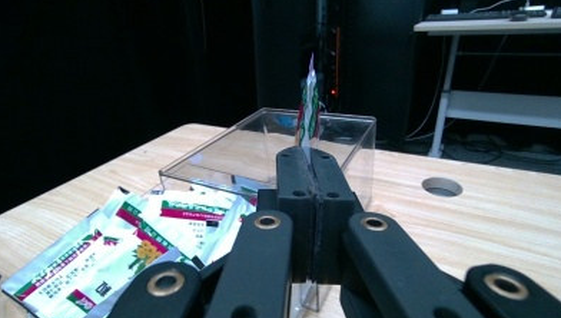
Compare the depth of the point at x=465, y=184 and the sachets at pixel x=138, y=239. Which is farther?
The point at x=465, y=184.
How do the box at pixel x=347, y=135 and the point at x=152, y=129 compare, which is closer to the camera?
The box at pixel x=347, y=135.
What's the camera's distance to the point at x=108, y=65?
Approximately 99.1 centimetres.
Can you tell if the point at x=88, y=43 is closer to the camera than the point at x=155, y=121? Return a boolean.
True
